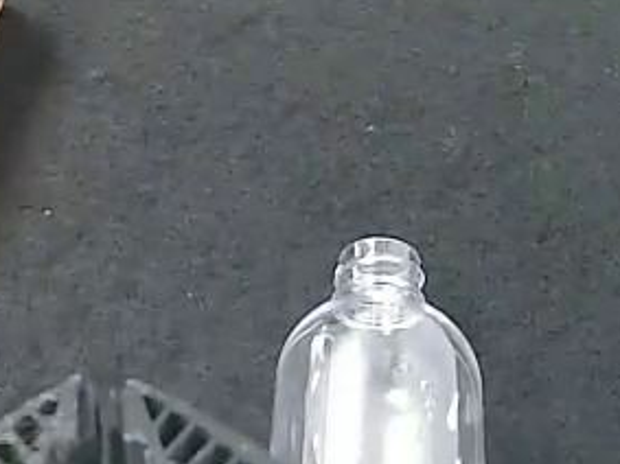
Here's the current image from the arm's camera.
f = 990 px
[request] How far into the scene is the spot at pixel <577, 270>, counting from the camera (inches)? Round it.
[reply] 10 in.
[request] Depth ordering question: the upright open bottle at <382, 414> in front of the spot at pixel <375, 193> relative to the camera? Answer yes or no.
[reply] Yes.
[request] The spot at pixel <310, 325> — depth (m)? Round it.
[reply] 0.22 m.
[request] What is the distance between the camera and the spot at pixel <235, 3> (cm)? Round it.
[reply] 31 cm.
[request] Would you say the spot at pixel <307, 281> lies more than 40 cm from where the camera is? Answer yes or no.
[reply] No.
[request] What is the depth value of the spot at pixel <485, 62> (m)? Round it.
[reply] 0.29 m.
